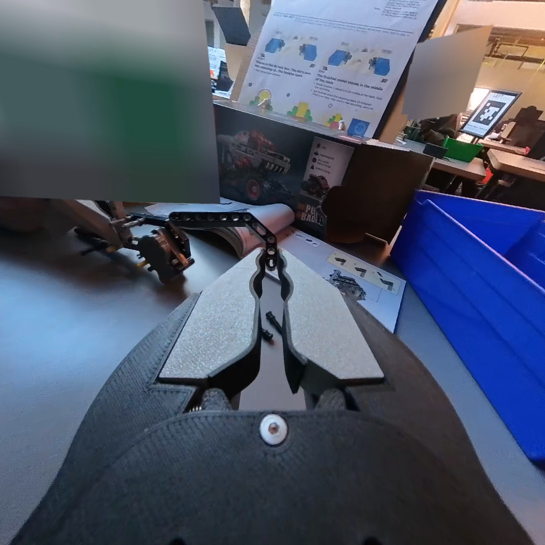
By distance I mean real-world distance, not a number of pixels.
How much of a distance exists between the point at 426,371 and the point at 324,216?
0.288 meters

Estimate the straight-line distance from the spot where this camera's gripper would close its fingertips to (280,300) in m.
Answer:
0.112

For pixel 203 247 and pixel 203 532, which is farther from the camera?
pixel 203 247

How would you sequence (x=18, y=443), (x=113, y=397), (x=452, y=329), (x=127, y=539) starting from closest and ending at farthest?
(x=127, y=539), (x=113, y=397), (x=18, y=443), (x=452, y=329)

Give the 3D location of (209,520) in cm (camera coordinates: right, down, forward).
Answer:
(-1.1, 4.1, 3.8)

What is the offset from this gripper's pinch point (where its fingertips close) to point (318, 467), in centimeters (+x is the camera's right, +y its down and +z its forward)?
(0.9, 5.2, -10.8)

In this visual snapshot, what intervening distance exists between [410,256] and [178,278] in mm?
305

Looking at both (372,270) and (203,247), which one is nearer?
(203,247)

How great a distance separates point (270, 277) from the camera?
279 millimetres

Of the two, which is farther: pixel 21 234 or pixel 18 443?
pixel 21 234

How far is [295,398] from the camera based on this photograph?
0.178 meters

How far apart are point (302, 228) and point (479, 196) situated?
1.811 metres

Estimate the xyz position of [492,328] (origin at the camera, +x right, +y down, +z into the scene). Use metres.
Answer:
(0.194, 0.050, 0.202)

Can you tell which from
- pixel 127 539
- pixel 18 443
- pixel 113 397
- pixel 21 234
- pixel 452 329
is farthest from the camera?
pixel 21 234

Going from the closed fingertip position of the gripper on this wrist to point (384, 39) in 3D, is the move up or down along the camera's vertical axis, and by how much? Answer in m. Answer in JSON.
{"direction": "up", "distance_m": 0.372}

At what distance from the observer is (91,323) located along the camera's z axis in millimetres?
199

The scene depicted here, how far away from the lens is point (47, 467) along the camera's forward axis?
5.09 inches

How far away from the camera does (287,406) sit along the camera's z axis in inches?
6.83

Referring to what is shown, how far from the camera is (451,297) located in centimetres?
24.6

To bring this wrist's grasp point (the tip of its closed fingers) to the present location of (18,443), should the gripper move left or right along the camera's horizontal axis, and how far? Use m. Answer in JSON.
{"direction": "left", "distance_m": 0.150}

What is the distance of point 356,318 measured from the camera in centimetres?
8.4

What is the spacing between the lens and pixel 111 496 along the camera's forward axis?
0.041 m

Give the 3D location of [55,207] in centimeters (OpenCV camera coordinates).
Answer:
(-20.2, -6.0, 21.3)

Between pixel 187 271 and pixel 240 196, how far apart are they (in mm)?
196

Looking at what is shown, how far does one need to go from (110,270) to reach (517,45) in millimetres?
7437

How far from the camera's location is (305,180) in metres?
0.333

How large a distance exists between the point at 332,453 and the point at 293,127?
34.8cm
